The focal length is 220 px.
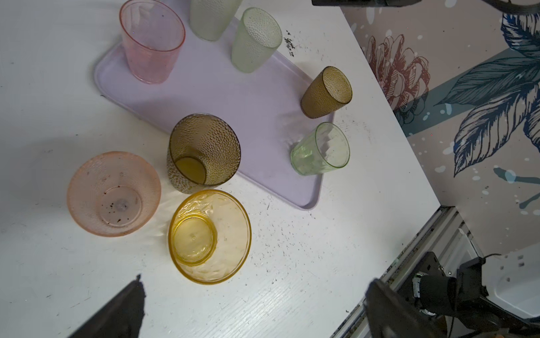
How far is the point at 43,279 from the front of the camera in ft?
0.692

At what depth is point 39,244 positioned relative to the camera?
0.705ft

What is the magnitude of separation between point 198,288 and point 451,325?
1.783 feet

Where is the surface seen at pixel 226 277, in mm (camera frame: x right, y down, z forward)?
(-43, 97, 217)

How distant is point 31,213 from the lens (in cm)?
21.8

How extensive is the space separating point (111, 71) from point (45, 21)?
0.310ft

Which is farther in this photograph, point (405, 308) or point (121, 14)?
point (121, 14)

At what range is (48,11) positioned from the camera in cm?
27.2

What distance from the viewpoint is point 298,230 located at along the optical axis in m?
0.384

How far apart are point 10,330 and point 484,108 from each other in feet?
2.845

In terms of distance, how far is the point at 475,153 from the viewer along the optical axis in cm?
60.4

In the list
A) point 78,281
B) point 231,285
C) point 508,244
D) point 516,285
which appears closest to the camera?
point 78,281

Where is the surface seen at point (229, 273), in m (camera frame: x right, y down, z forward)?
(-0.041, 0.095, 0.222)

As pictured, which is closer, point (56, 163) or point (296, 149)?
point (56, 163)

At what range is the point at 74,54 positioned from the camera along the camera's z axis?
0.275 meters

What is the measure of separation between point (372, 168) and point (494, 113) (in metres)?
0.307

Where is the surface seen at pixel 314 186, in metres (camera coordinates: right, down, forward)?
(0.081, 0.029, 0.425)

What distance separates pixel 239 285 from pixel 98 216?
0.631 feet

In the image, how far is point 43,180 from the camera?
22.9 centimetres

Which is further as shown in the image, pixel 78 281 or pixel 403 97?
pixel 403 97

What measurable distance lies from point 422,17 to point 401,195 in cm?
43.1

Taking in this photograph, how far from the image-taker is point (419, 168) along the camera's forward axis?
25.31 inches

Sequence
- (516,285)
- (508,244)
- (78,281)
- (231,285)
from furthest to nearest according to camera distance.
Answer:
(508,244) → (516,285) → (231,285) → (78,281)
